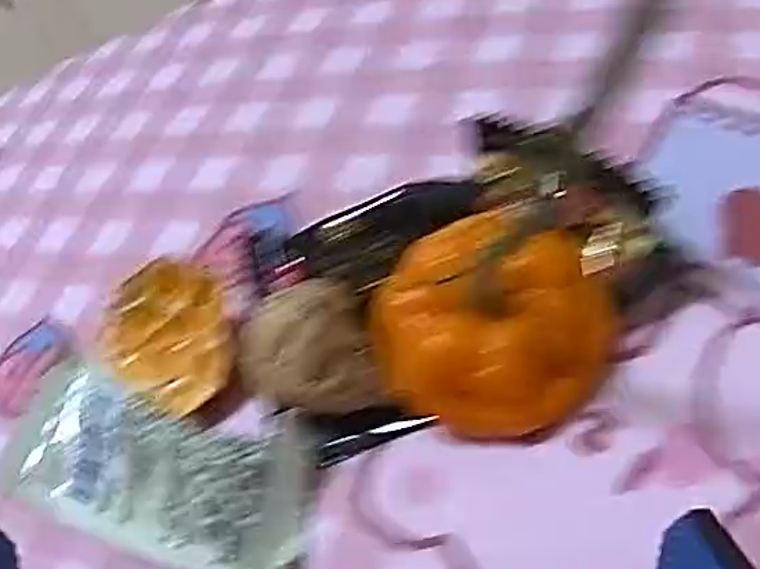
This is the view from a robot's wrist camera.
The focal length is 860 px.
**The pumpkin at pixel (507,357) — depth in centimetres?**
About 14.4 centimetres

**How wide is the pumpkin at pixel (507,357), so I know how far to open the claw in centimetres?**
About 4.2 centimetres

